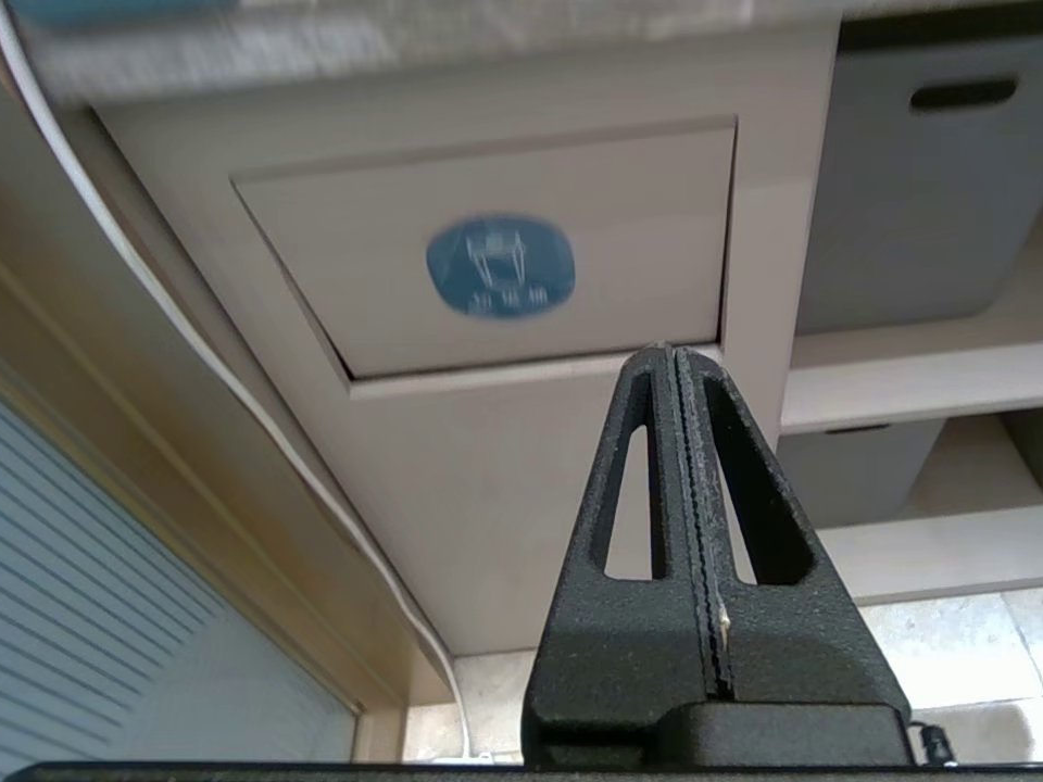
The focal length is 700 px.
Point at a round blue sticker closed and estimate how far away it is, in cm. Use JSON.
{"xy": [501, 267], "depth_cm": 47.1}
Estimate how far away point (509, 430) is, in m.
0.589
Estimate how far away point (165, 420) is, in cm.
46.4
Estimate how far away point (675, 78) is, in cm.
37.9
